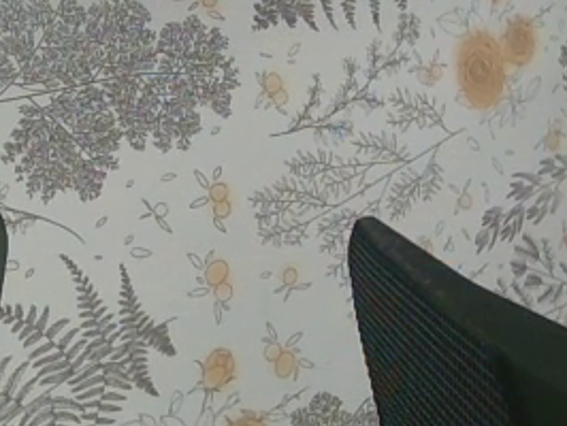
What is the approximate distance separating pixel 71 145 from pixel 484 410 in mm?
277

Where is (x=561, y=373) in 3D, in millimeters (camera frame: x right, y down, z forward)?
(26, 15, 84)

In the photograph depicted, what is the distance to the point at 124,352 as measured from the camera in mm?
359

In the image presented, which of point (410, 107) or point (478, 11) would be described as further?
point (478, 11)

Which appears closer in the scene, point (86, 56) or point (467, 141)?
point (86, 56)

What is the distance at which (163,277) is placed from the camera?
14.53 inches

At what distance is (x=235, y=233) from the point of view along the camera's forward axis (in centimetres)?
39.3

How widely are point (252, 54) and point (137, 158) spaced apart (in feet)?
0.261

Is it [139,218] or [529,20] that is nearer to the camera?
[139,218]

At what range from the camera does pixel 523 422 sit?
7.8 cm

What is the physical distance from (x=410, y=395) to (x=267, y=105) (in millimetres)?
298

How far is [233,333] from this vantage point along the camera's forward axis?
0.394 m

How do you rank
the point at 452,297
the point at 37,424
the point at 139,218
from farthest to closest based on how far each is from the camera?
1. the point at 139,218
2. the point at 37,424
3. the point at 452,297

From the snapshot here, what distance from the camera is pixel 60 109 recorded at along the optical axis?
1.097 ft

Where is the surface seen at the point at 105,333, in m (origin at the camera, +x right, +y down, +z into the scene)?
(-0.075, 0.051, 0.353)

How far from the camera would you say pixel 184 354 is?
377 millimetres

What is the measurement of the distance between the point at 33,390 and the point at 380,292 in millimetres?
243

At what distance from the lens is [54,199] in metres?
0.335

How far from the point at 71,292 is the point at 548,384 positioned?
0.937 feet

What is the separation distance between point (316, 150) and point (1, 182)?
0.537ft

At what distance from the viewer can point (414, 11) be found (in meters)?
0.462

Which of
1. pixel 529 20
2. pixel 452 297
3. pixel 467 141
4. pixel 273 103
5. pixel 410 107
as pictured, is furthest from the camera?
pixel 529 20

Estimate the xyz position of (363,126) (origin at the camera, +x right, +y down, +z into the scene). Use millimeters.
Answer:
(41, -45, 440)
